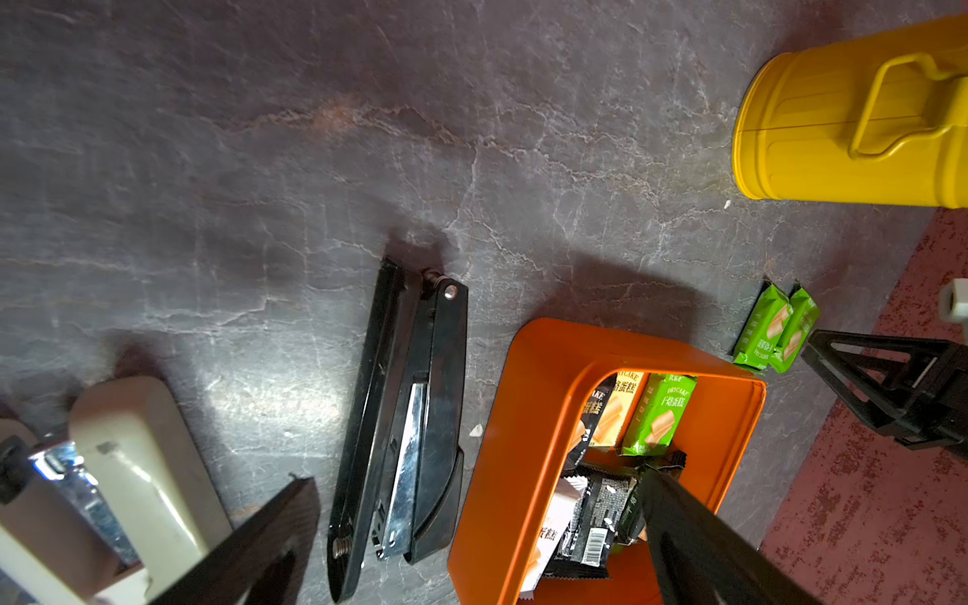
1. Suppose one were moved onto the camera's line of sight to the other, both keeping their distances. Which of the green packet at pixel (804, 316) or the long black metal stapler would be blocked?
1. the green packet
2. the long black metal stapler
1
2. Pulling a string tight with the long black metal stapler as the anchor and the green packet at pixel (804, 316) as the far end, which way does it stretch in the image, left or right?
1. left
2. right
2
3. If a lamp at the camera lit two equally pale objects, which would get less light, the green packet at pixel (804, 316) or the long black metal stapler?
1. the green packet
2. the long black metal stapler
1
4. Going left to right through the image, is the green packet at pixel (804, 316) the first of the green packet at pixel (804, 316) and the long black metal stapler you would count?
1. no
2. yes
1
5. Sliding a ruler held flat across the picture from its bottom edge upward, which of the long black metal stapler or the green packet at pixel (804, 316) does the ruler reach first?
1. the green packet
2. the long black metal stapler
2
